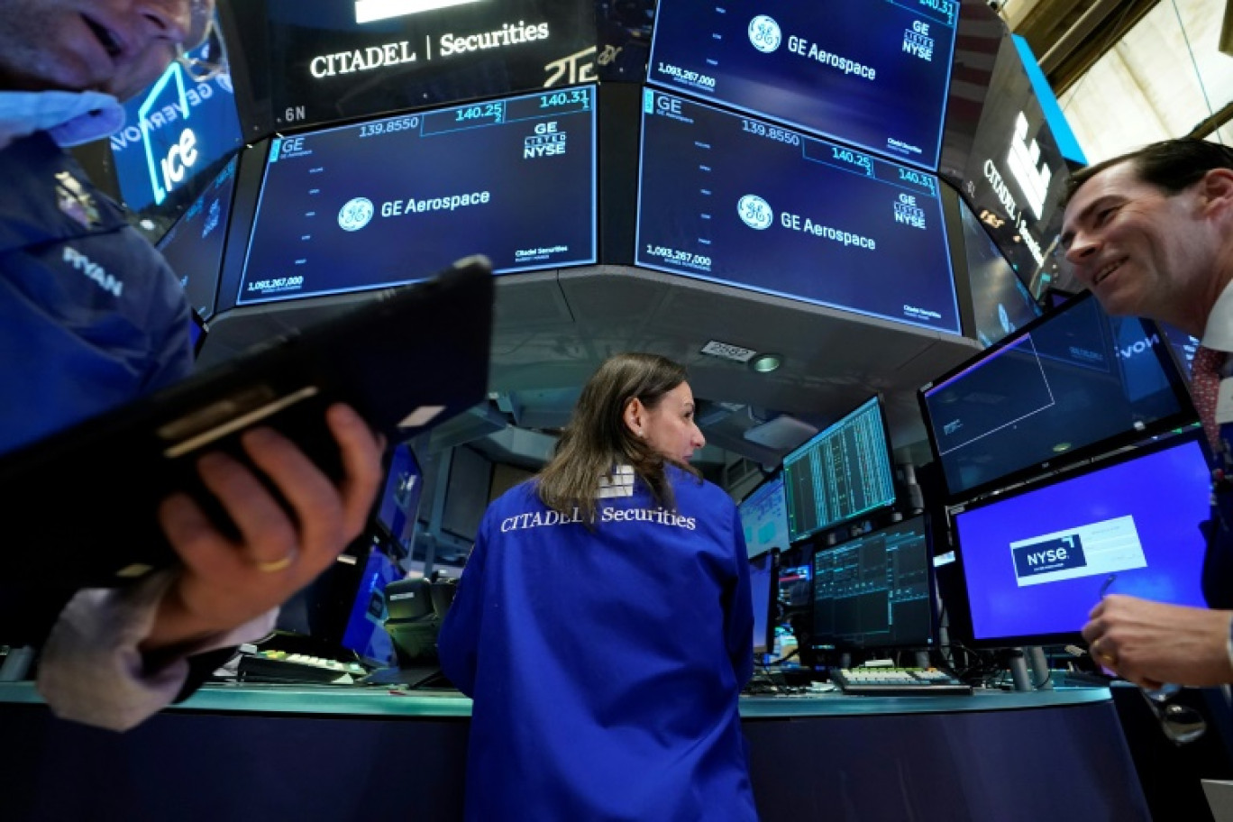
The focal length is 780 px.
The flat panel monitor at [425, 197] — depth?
About 8.4 ft
